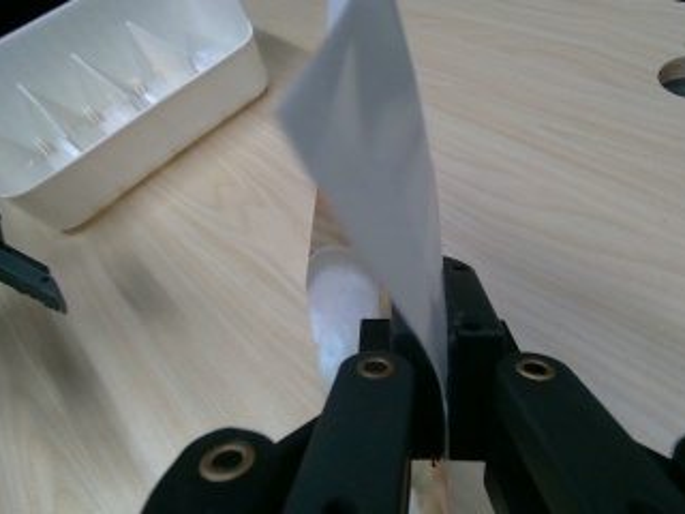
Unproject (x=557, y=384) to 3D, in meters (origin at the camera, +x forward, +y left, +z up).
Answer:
(0.064, -0.031, -0.018)

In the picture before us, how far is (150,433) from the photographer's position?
0.842 ft

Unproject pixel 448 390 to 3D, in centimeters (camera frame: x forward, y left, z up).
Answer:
(7.8, -1.8, -2.3)

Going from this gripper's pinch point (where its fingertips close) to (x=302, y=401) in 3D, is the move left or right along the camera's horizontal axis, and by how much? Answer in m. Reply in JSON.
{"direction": "left", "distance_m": 0.038}

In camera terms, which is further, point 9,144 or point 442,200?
point 9,144

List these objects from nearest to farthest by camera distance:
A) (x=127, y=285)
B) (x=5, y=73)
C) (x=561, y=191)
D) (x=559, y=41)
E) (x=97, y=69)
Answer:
(x=561, y=191), (x=127, y=285), (x=559, y=41), (x=5, y=73), (x=97, y=69)

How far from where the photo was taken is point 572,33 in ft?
1.172

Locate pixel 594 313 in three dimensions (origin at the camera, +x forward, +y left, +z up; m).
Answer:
(0.222, -0.125, -0.028)

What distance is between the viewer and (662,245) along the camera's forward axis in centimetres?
23.2

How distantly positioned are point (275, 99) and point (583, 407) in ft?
1.306

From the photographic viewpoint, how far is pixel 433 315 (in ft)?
0.254

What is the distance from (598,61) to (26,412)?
17.55 inches

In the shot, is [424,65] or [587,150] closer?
[587,150]

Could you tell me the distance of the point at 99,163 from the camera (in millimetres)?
351

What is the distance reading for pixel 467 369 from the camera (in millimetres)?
75

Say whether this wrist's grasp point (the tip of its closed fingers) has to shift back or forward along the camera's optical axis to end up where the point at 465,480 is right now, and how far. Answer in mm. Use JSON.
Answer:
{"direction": "forward", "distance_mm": 86}

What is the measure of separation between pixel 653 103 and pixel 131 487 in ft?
1.255

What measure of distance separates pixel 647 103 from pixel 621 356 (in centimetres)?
18.5

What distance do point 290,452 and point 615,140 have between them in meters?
0.301

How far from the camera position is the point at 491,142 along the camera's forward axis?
310 millimetres

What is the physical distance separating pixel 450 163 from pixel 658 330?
0.160 meters

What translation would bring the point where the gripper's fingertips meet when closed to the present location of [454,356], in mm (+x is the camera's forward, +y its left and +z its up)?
(-36, -1, -10)

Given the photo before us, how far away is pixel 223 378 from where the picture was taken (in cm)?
26.4

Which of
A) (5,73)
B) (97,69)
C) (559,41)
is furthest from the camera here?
(97,69)

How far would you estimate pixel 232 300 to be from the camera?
294 mm

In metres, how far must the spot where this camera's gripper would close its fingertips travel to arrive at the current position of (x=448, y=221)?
0.179

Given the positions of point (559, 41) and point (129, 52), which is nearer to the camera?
point (559, 41)
